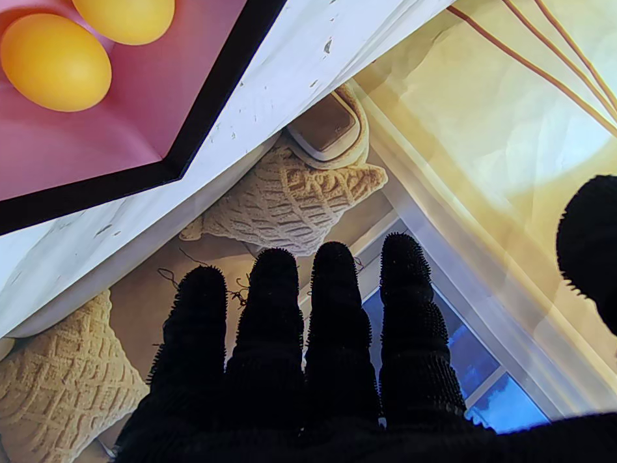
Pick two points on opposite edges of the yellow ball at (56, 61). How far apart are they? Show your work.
Physical size: about 3.7 cm
Edges: (30, 100), (80, 26)
Apparent size = sqrt((80 - 30)^2 + (100 - 26)^2) = 89 px
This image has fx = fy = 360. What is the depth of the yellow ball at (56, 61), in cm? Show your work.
Distance = focal length * physical size / apparent size = 360 * 3.7 / 89 = 15.0 cm
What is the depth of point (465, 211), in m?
0.568
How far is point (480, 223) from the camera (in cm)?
56.6
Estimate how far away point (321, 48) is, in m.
0.371
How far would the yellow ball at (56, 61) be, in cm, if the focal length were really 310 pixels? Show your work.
Distance = focal length * physical size / apparent size = 310 * 3.7 / 89 = 12.9 cm
